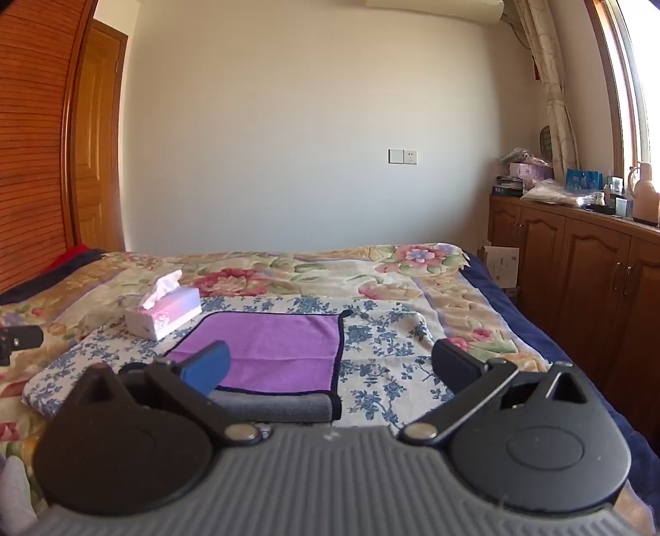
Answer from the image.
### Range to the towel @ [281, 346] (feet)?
1.6

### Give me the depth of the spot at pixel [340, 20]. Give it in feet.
4.6

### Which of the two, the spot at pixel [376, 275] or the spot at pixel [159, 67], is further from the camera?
spot at pixel [159, 67]

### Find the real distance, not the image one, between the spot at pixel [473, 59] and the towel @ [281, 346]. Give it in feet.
6.6

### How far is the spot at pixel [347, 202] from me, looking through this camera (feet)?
5.7

